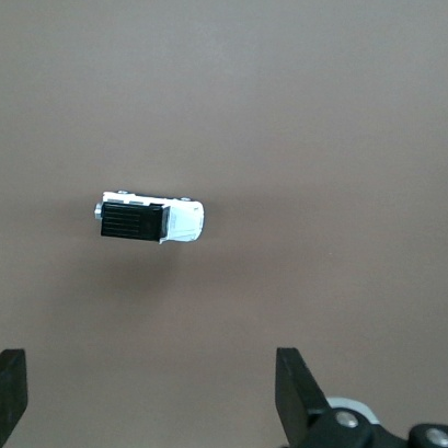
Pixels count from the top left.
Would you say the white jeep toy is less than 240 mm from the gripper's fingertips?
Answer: Nope
